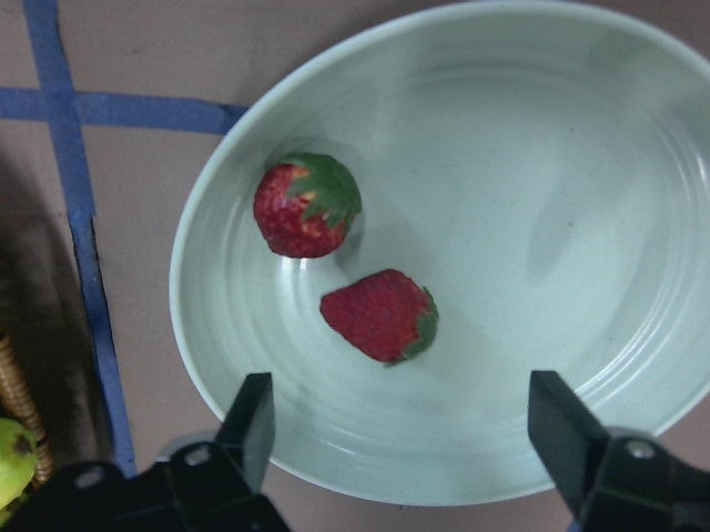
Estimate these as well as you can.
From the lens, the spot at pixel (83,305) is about 0.197 m away.
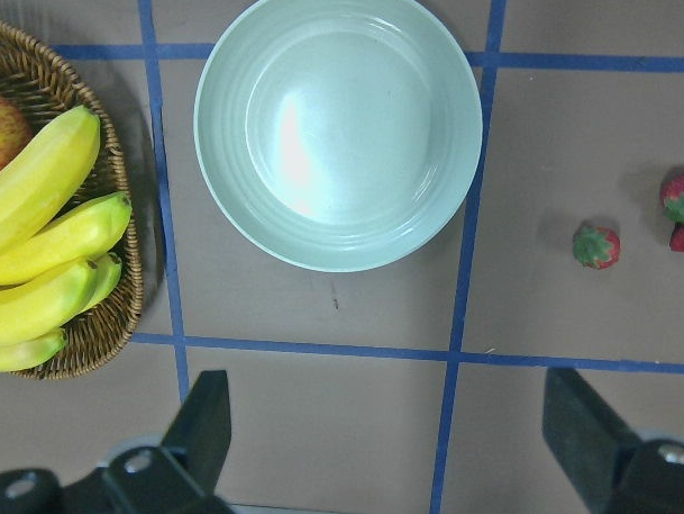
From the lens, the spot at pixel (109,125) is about 0.355 m away.
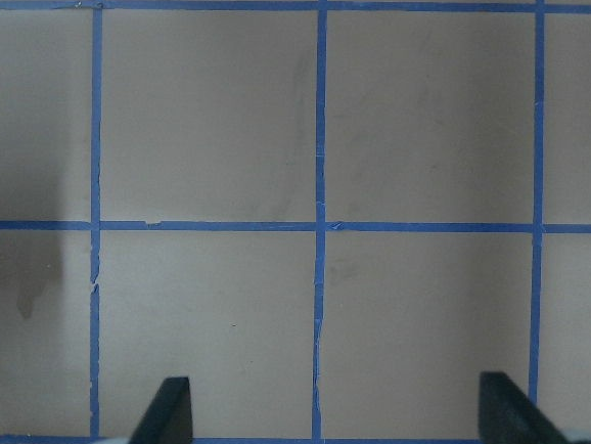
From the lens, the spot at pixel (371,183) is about 0.514 m away.
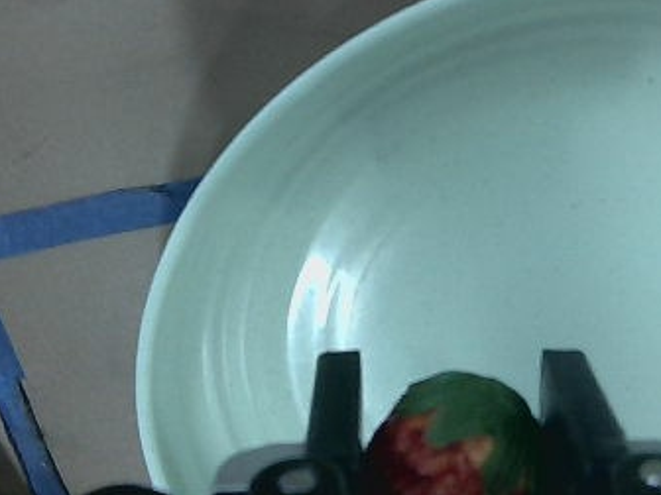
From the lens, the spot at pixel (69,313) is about 0.218 m away.
